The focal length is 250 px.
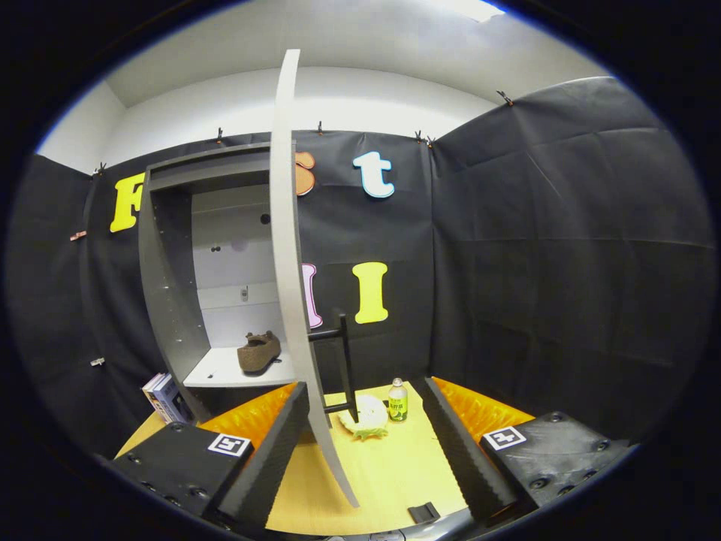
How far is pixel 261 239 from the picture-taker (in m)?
0.74

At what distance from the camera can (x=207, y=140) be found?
0.81 meters

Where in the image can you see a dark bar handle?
(348, 363)

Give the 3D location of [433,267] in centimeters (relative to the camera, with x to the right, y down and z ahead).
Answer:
(37.3, -2.2, 121.6)

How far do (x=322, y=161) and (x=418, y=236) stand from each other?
62.3 centimetres

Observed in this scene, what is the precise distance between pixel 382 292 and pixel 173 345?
91.7cm

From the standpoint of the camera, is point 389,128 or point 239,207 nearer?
point 239,207

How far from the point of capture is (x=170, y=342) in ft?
1.42

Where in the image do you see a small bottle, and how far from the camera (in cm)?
(397,400), 65.9 cm

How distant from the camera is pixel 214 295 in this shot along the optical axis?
0.70 meters

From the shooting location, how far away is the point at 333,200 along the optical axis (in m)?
1.07

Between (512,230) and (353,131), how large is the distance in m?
0.93

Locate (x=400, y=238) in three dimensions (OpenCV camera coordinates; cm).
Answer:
(19.2, -17.7, 116.3)

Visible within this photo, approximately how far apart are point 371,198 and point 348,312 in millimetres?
622

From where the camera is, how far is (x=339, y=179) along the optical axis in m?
1.07

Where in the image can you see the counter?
(388, 473)

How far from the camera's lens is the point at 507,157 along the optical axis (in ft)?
2.34

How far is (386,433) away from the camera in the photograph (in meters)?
0.57

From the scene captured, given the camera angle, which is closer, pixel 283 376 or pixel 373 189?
pixel 283 376

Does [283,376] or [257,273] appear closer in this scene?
[283,376]
